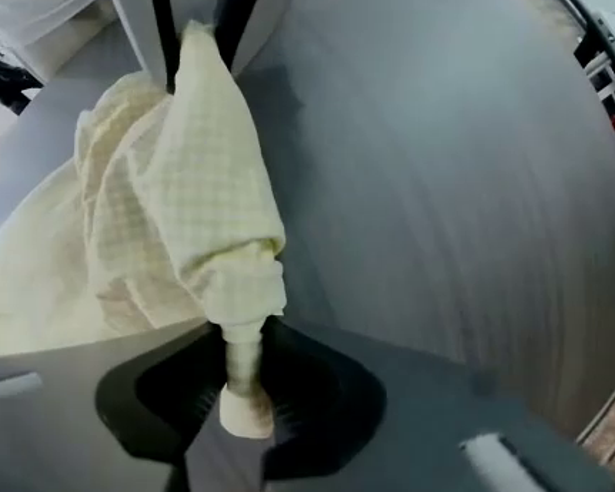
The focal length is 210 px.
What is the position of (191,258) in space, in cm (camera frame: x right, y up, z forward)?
(-5.0, -0.7, 8.7)

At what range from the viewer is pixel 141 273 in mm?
110

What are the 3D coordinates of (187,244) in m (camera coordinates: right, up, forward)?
(-0.052, -0.001, 0.085)

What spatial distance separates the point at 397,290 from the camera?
13.2cm

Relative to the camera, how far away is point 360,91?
0.128 meters

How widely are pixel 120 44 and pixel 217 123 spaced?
23.9 cm

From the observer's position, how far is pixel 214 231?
0.088m

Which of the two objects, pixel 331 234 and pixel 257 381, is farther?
pixel 331 234

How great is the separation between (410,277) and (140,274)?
6.53 inches

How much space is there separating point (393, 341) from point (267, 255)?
3.80 inches

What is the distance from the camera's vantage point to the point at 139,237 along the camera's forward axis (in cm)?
10.7

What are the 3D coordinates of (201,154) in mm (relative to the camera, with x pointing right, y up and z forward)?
(-46, 41, 82)

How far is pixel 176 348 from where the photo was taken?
6.6 centimetres

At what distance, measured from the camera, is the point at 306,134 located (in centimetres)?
12.8

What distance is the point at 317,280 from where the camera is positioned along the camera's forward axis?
131 mm

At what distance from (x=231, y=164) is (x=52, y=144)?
0.253m

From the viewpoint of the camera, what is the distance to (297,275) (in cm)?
13.1

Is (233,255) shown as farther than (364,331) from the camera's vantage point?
No

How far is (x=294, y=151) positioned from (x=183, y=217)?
0.081 meters

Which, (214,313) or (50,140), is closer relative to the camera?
(214,313)

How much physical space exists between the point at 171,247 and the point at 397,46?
0.696 ft
